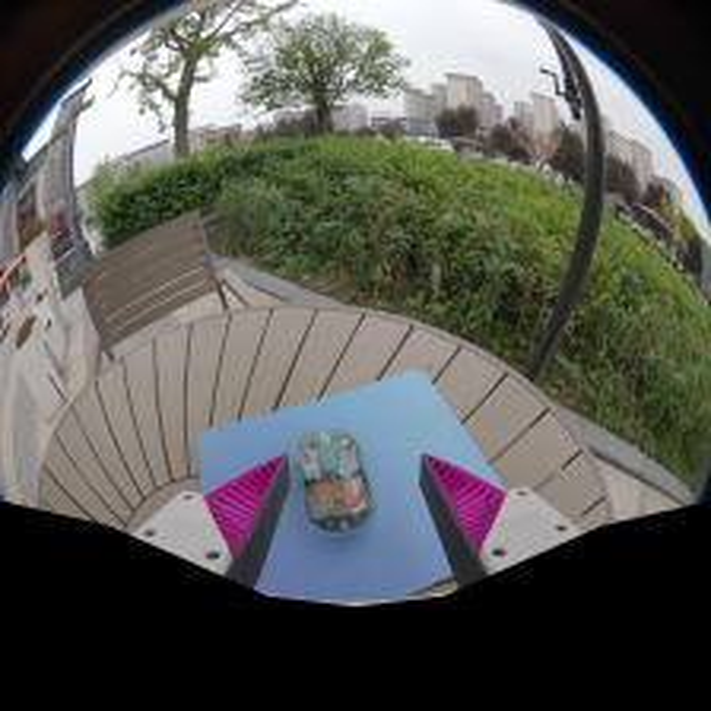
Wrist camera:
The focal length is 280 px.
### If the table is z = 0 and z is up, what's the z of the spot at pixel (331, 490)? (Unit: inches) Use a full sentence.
Relative to the table, the height of the spot at pixel (331, 490) is 1.2 inches.

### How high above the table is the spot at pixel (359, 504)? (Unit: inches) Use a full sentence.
Relative to the table, the height of the spot at pixel (359, 504) is 1.1 inches.

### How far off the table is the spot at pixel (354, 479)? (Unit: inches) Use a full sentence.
The spot at pixel (354, 479) is 1.2 inches above the table.

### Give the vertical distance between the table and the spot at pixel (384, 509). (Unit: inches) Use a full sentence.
Relative to the table, the height of the spot at pixel (384, 509) is 0.0 inches.

